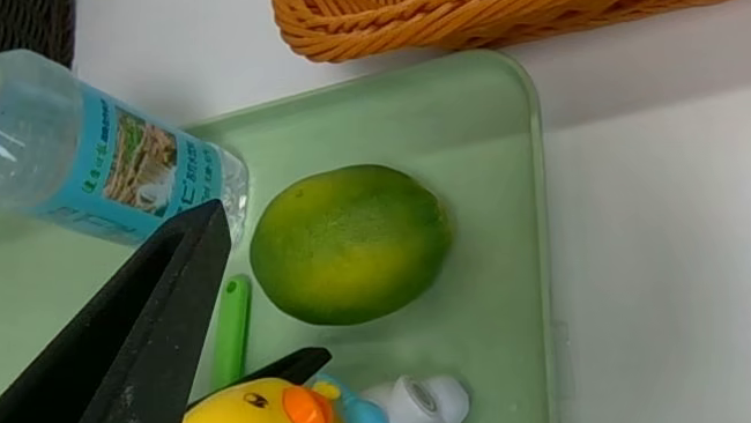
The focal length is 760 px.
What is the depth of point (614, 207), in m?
0.318
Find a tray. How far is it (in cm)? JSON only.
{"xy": [439, 118], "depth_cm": 36.2}
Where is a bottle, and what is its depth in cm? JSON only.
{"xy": [34, 147], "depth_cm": 28.4}
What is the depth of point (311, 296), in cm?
30.0
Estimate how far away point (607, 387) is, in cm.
29.7
